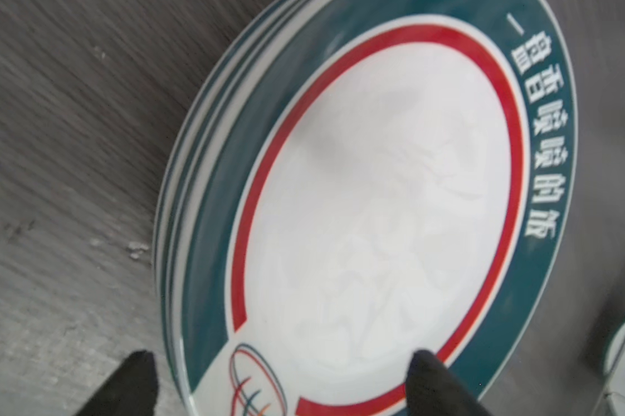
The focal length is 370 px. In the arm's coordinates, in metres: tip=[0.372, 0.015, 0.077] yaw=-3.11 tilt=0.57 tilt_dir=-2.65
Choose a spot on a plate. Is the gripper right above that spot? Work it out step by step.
Plate: pixel (361, 216)
Where the gripper would land: (232, 320)
Offset right in the image ≈ 0.065 m
Offset up in the image ≈ 0.014 m
Image right, in the arm's axes = (cos(yaw), sin(yaw)) = (cos(-3.11), sin(-3.11)) = (-1.000, -0.032)
Image up, in the arm's axes = (-sin(yaw), cos(yaw)) = (0.032, -1.000)
Move = offset right × image right + offset up × image up = 0.065 × (-1.000, -0.032) + 0.014 × (0.032, -1.000) = (-0.065, -0.016) m
Goal = tip + move = (0.372, 0.015) + (-0.065, -0.016) = (0.307, -0.001) m
Length of the move = √((-0.065)² + (-0.016)²) = 0.067 m
Lined up (within 0.02 m)? 0.067 ≥ 0.02, so no
